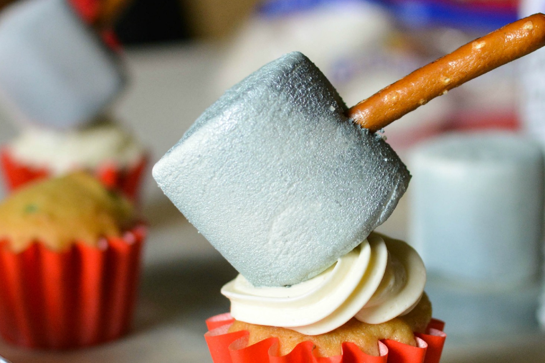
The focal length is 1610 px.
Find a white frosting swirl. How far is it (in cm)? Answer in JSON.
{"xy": [337, 291], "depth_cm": 26.9}
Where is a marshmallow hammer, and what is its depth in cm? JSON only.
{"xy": [308, 158], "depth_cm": 26.1}
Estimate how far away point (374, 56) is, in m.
0.51
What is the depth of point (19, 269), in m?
0.33
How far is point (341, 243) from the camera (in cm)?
26.8
